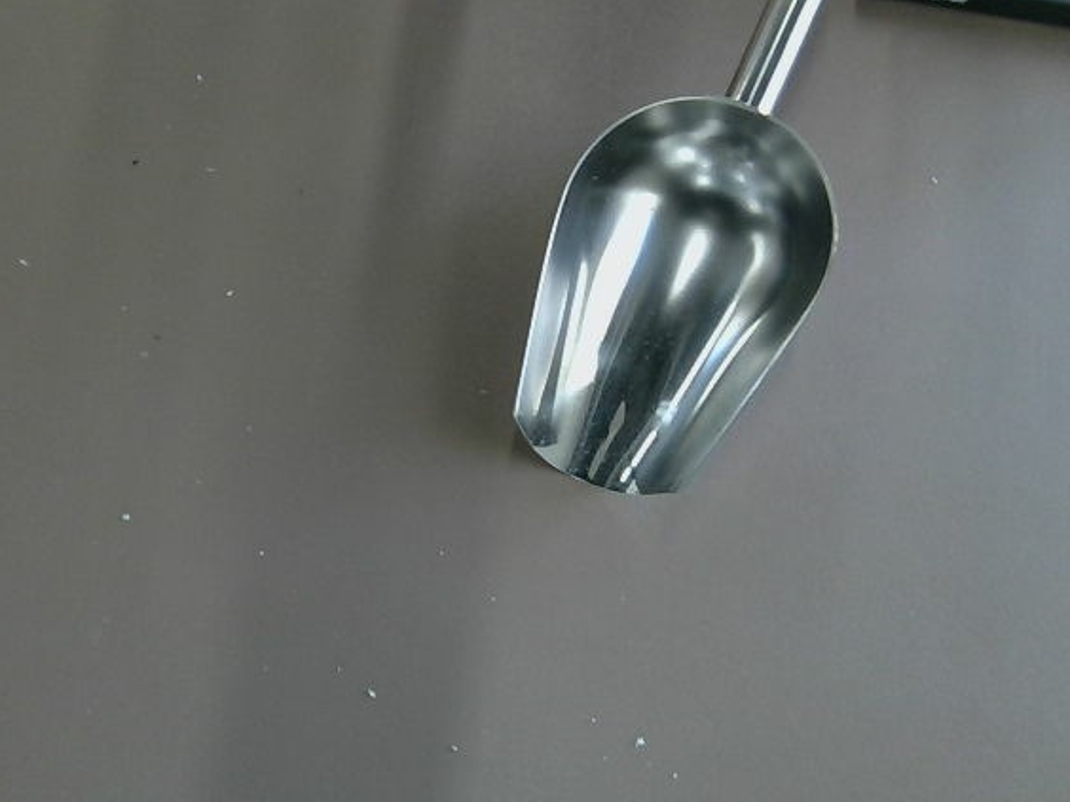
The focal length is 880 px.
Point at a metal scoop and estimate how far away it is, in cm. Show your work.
Location: (693, 228)
Opposite edges: (596, 141), (834, 224)
Apparent size = √((834 - 596)² + (224 - 141)²) = 252 px
Actual size ≈ 8.8 cm
Distance from the camera = focal length · actual size / apparent size = 880 · 8.8 / 252 = 30.7 cm
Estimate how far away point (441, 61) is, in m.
0.362
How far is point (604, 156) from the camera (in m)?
0.315
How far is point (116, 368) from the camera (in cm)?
35.0
